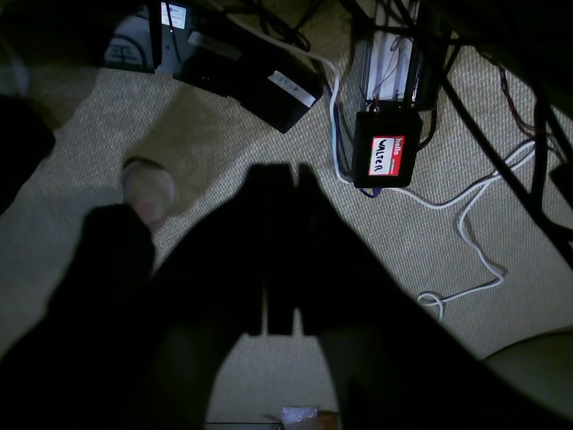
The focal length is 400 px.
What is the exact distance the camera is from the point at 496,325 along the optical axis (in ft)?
4.01

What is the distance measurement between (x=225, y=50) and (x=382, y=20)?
23.0 cm

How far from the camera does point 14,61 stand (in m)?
0.62

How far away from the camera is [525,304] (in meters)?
1.16

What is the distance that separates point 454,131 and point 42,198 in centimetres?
83.0

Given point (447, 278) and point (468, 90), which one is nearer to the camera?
point (468, 90)

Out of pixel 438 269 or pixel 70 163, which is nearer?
pixel 70 163

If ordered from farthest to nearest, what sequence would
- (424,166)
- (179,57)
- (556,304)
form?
(556,304) > (424,166) > (179,57)

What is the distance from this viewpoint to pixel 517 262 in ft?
3.44

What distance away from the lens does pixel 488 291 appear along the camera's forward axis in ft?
3.67

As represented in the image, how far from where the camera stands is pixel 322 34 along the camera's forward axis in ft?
2.01

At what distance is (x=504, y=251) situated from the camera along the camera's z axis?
1.02 m

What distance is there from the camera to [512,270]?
106.5 centimetres

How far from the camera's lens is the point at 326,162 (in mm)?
787

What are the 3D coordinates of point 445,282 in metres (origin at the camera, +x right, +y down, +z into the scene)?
(0.427, 0.182, 1.085)

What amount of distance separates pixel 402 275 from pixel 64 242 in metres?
0.82

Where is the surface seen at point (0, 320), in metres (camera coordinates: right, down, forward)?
(-0.752, 0.276, 1.024)

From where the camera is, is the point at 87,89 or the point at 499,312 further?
the point at 499,312

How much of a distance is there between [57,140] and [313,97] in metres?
0.47

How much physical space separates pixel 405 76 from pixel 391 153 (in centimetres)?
12.6

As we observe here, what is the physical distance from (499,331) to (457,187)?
0.63 m

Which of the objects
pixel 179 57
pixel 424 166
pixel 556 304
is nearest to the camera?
pixel 179 57

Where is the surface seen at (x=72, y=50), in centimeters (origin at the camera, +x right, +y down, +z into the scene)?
(-33.5, -25.8, 61.3)
